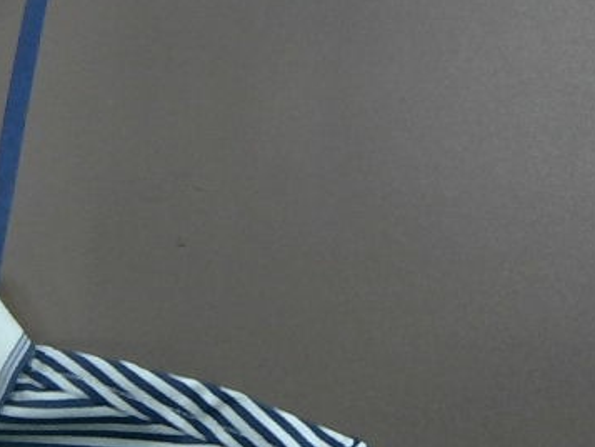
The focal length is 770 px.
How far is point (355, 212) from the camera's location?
26.8 centimetres

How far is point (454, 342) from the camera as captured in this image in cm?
25.0

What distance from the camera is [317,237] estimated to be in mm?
268

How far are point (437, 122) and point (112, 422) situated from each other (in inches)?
5.89

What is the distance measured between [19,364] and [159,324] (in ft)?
0.160

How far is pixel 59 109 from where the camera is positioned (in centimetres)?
30.1

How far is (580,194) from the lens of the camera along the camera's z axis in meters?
0.255

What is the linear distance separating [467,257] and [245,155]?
0.087 m

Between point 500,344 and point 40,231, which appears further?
point 40,231

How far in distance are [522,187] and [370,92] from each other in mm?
64

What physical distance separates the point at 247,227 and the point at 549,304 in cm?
10.5

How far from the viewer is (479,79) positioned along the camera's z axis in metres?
0.274

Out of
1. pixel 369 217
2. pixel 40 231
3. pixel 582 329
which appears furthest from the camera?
pixel 40 231

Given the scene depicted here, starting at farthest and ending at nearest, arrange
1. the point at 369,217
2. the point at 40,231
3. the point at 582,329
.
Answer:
the point at 40,231 → the point at 369,217 → the point at 582,329

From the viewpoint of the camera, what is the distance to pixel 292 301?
0.263 metres

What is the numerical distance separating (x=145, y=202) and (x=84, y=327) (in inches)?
1.92

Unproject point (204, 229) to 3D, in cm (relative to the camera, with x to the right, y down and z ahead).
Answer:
(-3.3, 0.2, 27.6)

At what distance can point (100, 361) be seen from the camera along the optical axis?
0.262m

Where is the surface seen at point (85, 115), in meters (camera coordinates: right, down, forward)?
(-0.082, -0.042, 0.298)

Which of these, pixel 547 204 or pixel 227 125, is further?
pixel 227 125

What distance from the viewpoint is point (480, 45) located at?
10.90 inches

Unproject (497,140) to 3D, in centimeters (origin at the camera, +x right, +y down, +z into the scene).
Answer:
(7.0, -2.9, 26.6)

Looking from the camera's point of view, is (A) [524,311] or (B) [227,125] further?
(B) [227,125]
